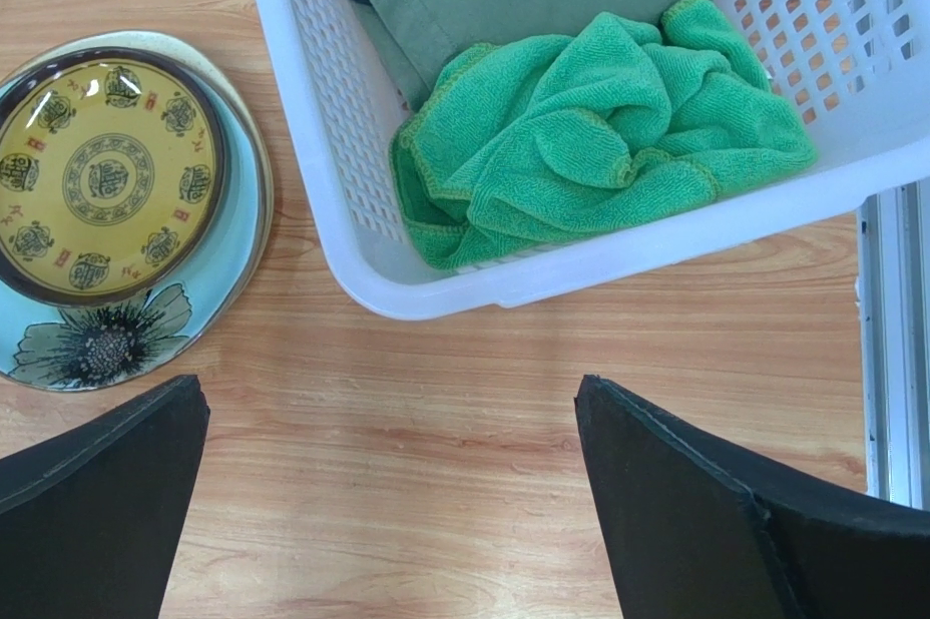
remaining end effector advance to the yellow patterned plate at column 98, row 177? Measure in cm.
21.3 cm.
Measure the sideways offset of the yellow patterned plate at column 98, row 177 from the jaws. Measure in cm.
Left 16.8 cm.
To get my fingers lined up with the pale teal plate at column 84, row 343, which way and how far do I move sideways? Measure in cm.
Left 16.8 cm.
